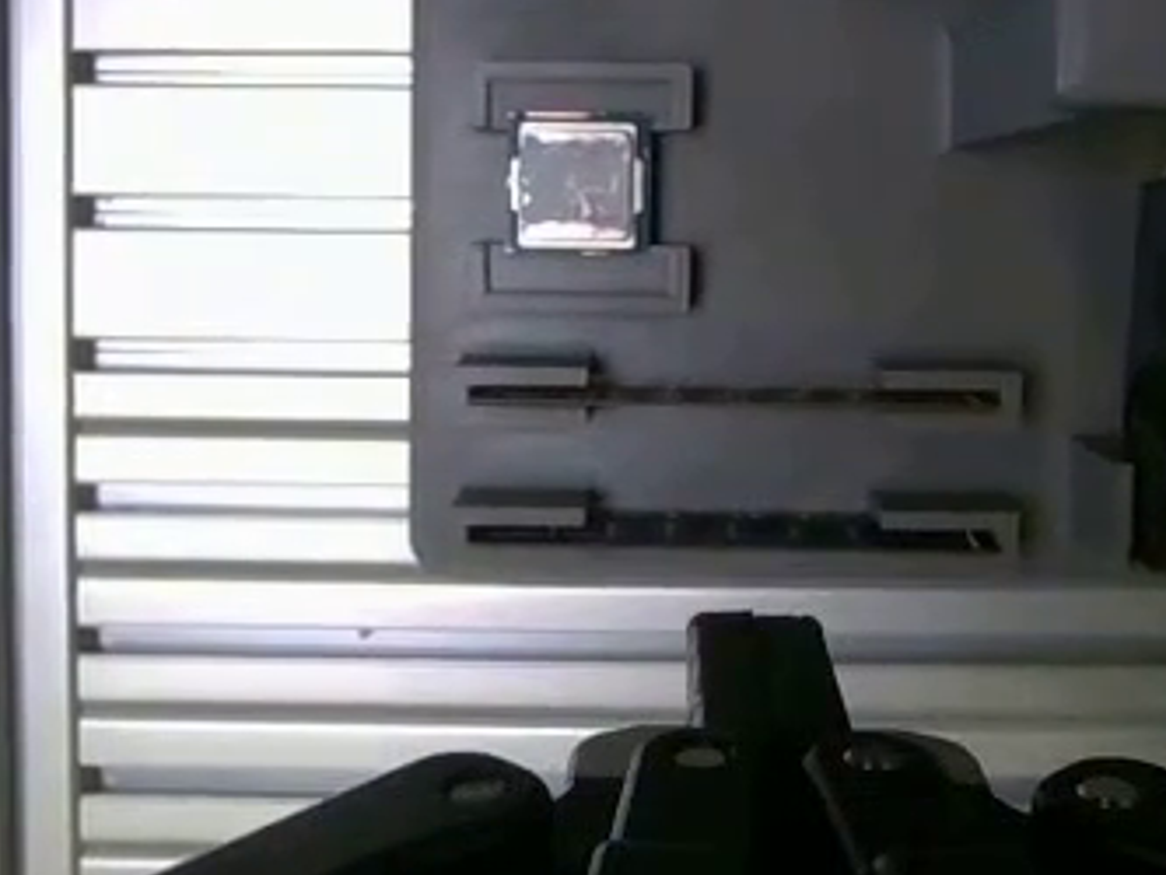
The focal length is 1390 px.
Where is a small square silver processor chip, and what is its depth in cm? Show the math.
Location: (575, 162)
Edge pixels: (509, 183), (646, 183)
Span in pixels = 646 - 509 = 137 px
Real span ≈ 3.5 cm
Distance = focal length · real span / span in pixels = 1390 · 3.5 / 137 = 35.5 cm
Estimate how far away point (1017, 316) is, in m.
0.370
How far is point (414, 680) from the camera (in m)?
0.383
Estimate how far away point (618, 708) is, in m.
0.385
